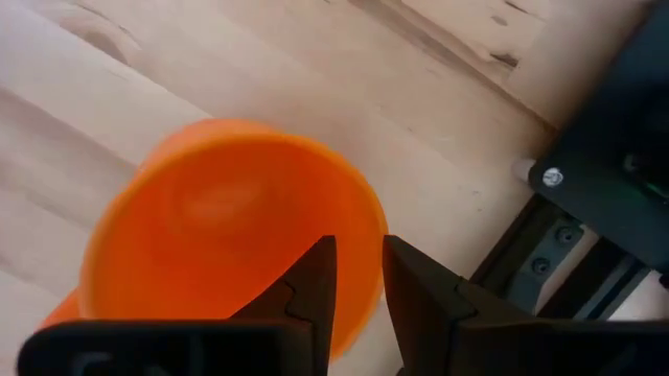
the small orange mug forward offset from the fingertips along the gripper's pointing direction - 0.062 meters
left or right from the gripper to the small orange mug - left
